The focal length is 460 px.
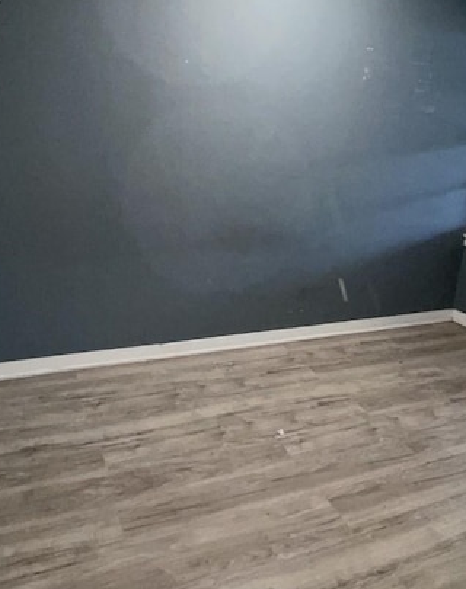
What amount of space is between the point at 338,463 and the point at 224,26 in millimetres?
2202

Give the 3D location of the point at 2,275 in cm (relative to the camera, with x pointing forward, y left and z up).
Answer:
(233, 117, 10)

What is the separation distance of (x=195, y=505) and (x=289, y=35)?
2.37 meters

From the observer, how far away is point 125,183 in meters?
2.41

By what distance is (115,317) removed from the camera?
2638 millimetres

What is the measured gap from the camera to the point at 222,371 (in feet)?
8.81

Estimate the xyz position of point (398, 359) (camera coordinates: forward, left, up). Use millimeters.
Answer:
(2952, -1051, -409)

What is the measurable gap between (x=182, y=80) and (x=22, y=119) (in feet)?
2.67

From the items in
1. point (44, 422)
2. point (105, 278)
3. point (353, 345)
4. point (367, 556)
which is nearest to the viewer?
point (367, 556)

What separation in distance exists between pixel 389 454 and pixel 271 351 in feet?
3.51

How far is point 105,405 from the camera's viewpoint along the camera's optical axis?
2.31m

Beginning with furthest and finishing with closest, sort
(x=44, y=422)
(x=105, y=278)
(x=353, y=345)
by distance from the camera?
(x=353, y=345) > (x=105, y=278) > (x=44, y=422)

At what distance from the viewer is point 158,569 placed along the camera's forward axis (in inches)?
59.0

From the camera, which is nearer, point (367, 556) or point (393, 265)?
point (367, 556)

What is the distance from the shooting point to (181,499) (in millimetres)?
1766

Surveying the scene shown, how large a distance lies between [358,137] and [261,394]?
1.70m

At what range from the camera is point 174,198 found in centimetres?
253

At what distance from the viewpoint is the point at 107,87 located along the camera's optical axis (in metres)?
2.23

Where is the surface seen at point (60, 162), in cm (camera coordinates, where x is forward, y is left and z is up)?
(226, 86, 66)

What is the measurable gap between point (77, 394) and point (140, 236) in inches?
35.2

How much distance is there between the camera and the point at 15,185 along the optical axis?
2.22 metres

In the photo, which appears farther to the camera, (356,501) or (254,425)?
(254,425)

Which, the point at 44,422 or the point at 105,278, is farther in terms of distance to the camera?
the point at 105,278
